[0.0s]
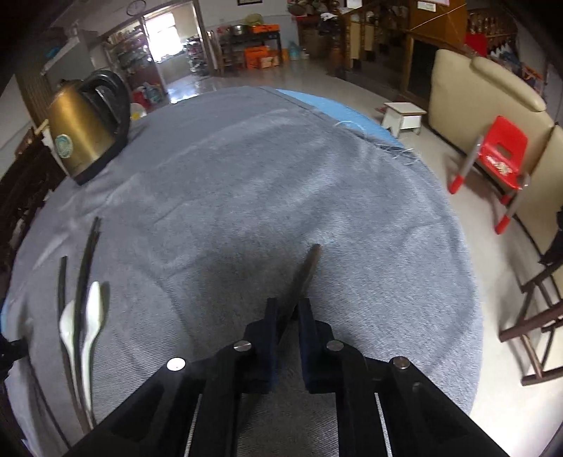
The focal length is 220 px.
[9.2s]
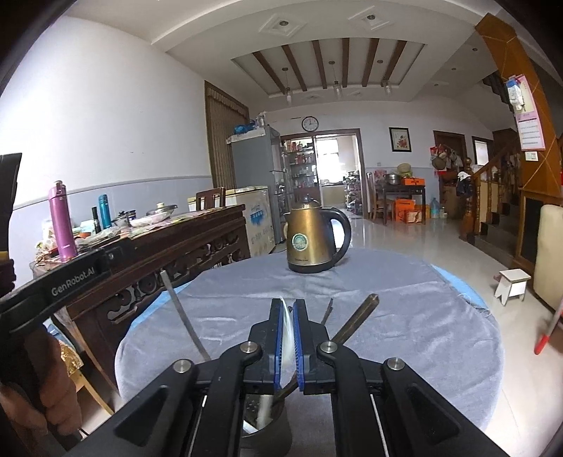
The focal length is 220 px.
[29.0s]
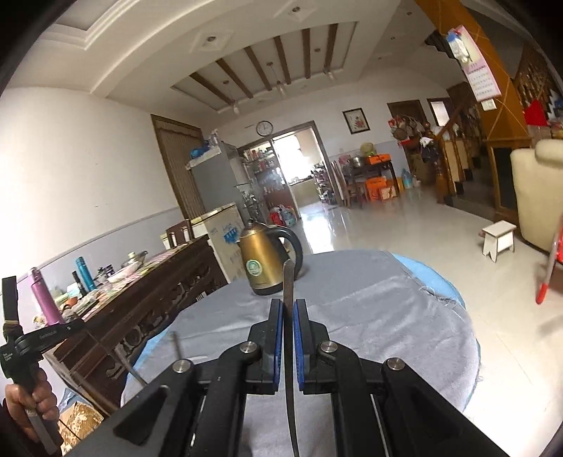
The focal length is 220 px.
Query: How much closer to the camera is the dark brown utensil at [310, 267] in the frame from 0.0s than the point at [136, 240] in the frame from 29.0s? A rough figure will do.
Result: 1585 mm
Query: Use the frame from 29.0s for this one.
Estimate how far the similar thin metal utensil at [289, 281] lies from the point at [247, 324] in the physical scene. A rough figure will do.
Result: 471 mm
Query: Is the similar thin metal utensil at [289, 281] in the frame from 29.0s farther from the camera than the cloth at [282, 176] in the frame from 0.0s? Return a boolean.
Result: false
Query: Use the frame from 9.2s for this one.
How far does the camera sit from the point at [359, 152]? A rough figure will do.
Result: 4243 mm
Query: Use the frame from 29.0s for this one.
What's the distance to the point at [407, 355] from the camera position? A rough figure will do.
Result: 283 mm
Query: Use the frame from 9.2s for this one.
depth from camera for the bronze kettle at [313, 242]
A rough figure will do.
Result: 640 mm
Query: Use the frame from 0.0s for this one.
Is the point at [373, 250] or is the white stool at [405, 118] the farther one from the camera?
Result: the white stool at [405, 118]
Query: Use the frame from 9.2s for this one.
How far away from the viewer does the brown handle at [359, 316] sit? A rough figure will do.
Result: 112 mm
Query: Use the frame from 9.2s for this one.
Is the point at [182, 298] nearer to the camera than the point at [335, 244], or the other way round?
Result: the point at [182, 298]
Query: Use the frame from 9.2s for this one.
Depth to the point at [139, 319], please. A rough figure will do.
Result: 443 mm
